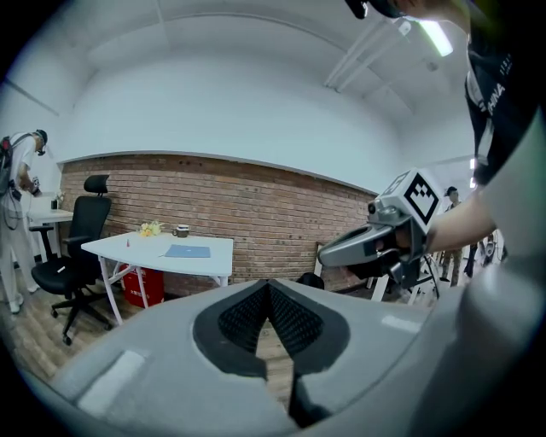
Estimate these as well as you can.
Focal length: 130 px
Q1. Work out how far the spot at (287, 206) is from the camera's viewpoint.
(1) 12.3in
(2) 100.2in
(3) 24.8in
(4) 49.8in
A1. (4) 49.8in

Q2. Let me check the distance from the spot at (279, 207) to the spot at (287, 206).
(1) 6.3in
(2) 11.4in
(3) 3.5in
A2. (3) 3.5in

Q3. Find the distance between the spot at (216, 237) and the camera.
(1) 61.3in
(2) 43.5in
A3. (2) 43.5in

